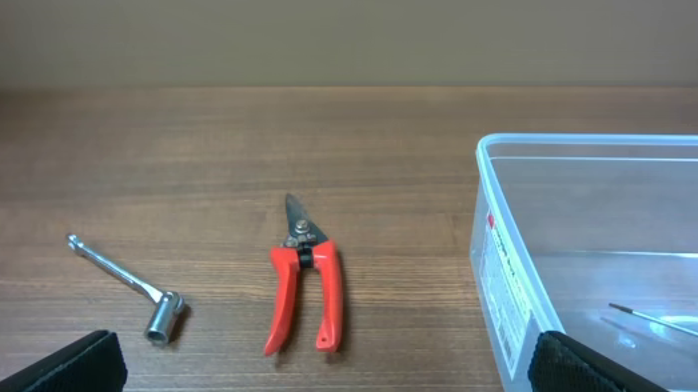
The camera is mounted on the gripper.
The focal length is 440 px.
Operator: Quick one: the spot at [296, 320] nearer the lens than the spot at [589, 94]?
Robot: yes
Operator: Is the spot at [310, 372] more remote from the camera than the spot at [18, 90]?
Robot: no
Operator: I want to know how far the spot at [374, 358] is from the camera. (in centimeters) Round it. Tell me briefly.
Robot: Around 27 cm.
Operator: Find the depth of the spot at [523, 126]. (in centimeters) Round it. Answer in a sentence.
Robot: The depth is 52 cm.
Operator: Depth reading at the spot at [375, 127]? (in centimeters) Round it. Tell me briefly.
Robot: Roughly 52 cm.
Operator: Between the spot at [375, 127] and the spot at [589, 94], what's the distance? (in centimeters) Round it. Tell me briefly.
Robot: 30 cm
